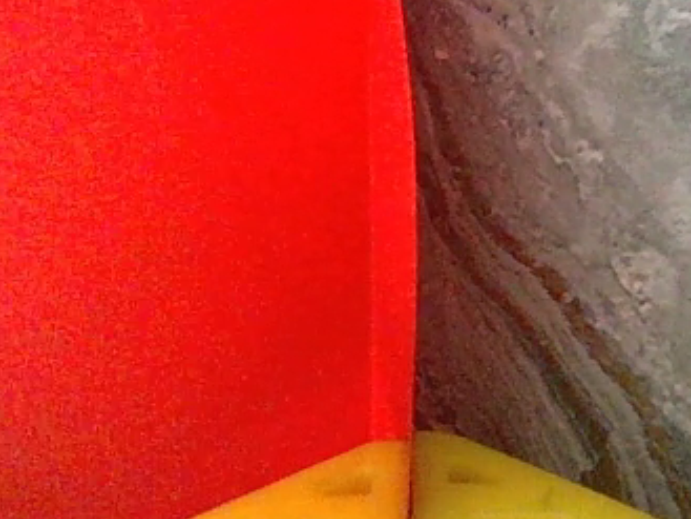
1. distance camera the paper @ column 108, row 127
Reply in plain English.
Measured from the camera, the paper @ column 108, row 127 is 0.096m away.
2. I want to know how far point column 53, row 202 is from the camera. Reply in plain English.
By my estimate, point column 53, row 202 is 0.097m from the camera.
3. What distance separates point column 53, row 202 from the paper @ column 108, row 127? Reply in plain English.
The distance of point column 53, row 202 from the paper @ column 108, row 127 is about 0.011m.
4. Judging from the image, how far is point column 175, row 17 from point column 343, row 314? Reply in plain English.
Point column 175, row 17 and point column 343, row 314 sit about 0.041m from each other.
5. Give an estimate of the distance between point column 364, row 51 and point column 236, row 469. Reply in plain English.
Going straight from point column 364, row 51 to point column 236, row 469 covers 0.056m.
